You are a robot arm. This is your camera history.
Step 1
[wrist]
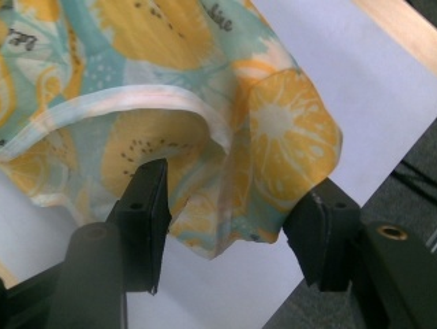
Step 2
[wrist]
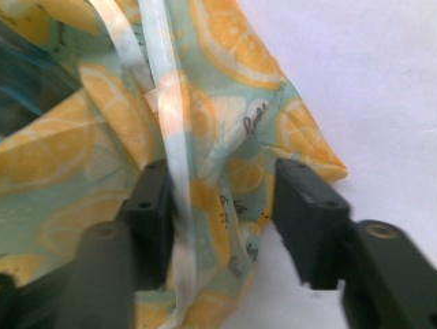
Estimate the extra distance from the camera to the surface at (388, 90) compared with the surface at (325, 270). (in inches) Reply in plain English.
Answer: Just about 4.0 in.
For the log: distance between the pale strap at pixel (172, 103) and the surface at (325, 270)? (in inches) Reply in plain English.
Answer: About 2.4 in apart.
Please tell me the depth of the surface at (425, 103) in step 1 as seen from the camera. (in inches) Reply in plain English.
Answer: 14.9 in or so.
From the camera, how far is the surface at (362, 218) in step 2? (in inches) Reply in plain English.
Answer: Depth: 6.4 in.
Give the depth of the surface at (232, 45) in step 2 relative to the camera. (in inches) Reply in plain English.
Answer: Close to 4.0 in.
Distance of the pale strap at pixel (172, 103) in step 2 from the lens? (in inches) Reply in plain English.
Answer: 3.5 in from the camera.
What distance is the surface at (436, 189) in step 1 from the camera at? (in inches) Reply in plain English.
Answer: 43.7 in or so.
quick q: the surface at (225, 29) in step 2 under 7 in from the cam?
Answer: yes
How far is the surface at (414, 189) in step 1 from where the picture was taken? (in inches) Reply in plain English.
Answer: Looks like 43.4 in.
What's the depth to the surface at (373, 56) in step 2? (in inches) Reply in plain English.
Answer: Close to 7.2 in.
